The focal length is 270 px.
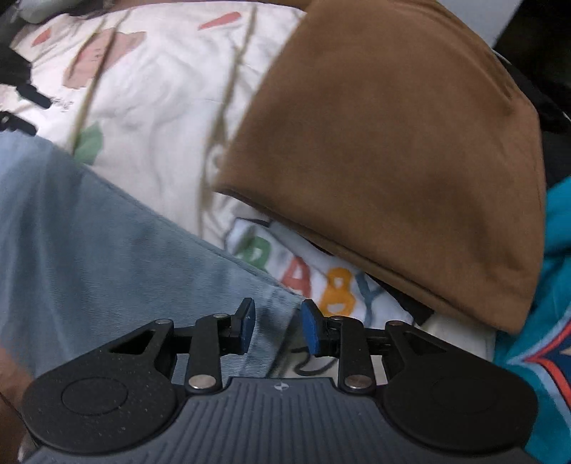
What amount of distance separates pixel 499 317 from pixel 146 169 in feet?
1.10

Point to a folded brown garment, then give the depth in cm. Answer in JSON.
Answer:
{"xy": [410, 160], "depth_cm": 14.6}

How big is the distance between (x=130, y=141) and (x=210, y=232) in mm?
155

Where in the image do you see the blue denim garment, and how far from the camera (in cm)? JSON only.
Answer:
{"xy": [89, 232], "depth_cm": 19.9}

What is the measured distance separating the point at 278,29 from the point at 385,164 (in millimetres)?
311

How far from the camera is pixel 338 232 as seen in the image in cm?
16.3

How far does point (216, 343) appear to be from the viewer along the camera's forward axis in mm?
78

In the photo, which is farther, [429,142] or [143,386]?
[429,142]

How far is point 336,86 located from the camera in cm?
14.8

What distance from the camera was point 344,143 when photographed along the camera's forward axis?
0.502 ft

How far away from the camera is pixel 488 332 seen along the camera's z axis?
182 millimetres

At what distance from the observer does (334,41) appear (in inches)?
5.80

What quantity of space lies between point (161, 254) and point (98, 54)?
447mm

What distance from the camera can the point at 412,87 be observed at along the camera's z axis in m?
0.15

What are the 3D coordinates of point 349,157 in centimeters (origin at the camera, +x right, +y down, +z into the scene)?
(4.0, -5.2, 15.4)

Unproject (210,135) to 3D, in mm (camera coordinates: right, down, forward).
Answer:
(-74, -108, 245)

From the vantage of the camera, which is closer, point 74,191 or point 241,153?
point 241,153

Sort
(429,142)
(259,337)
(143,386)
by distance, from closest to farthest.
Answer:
(143,386) → (429,142) → (259,337)

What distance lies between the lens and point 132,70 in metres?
0.29
